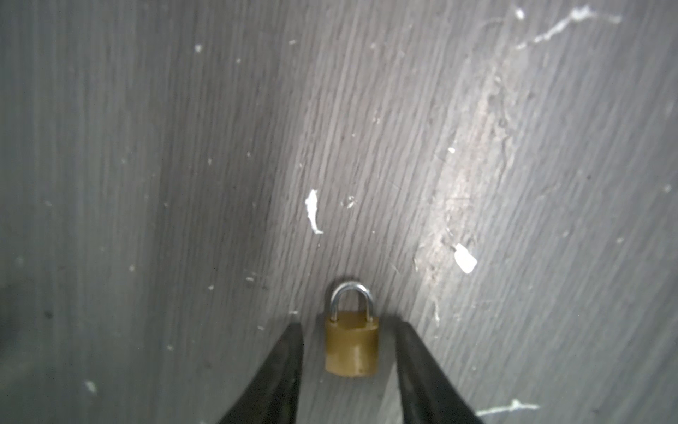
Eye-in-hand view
Question: The brass padlock at 351,329, left or right of the fingertips, and how much, in centimeters?
Answer: Right by 0.2cm.

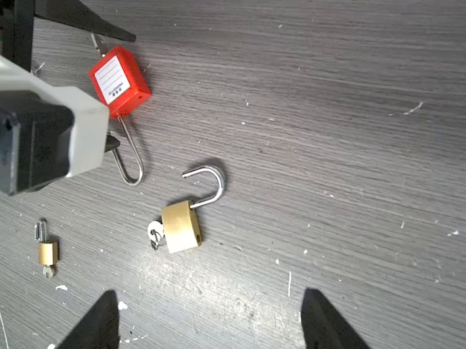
Question: The boxy red plastic padlock at 121,87, left or right of the fingertips, and how much, in centimeters?
Answer: Left by 7.4cm.

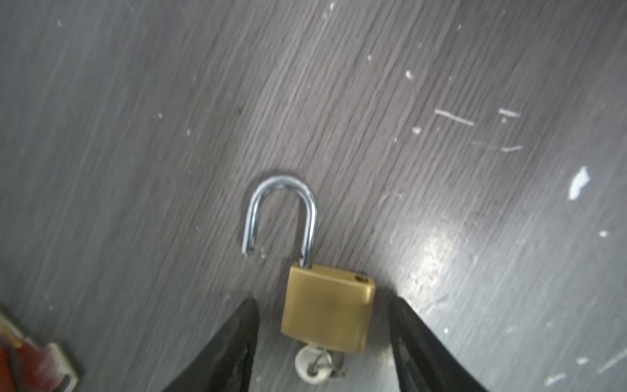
Question: The silver shackle at 279,181, left or right of the fingertips, and how much, in centimeters?
Answer: Left by 1.7cm.

